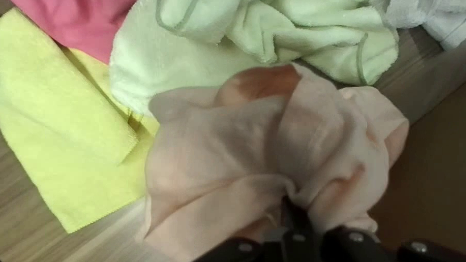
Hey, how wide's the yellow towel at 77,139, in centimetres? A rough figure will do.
12

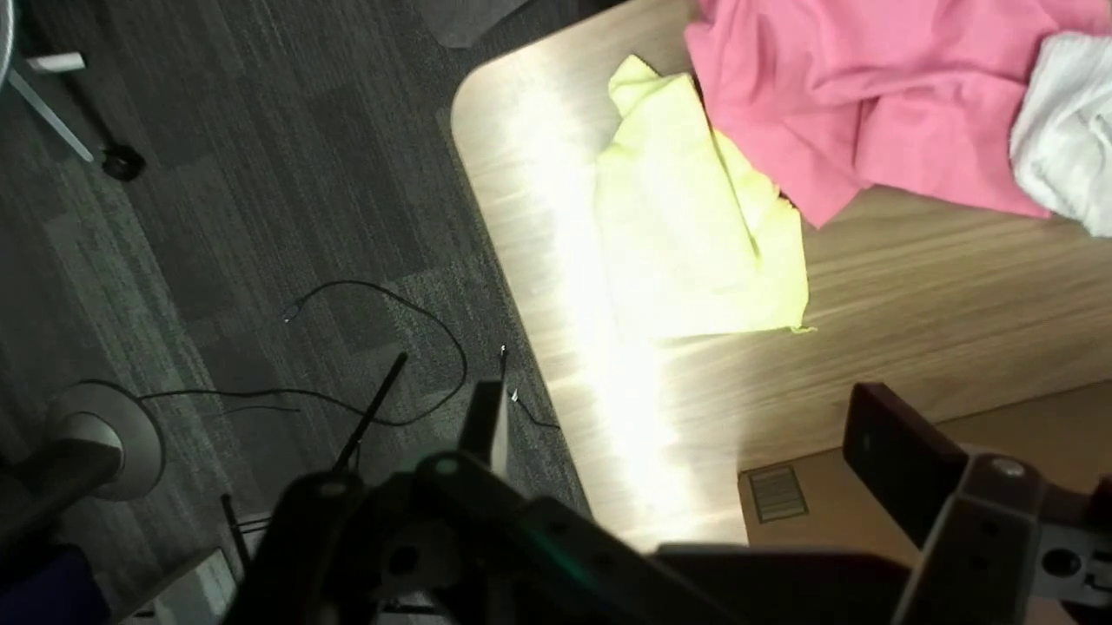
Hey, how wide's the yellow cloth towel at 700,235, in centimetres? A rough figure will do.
14

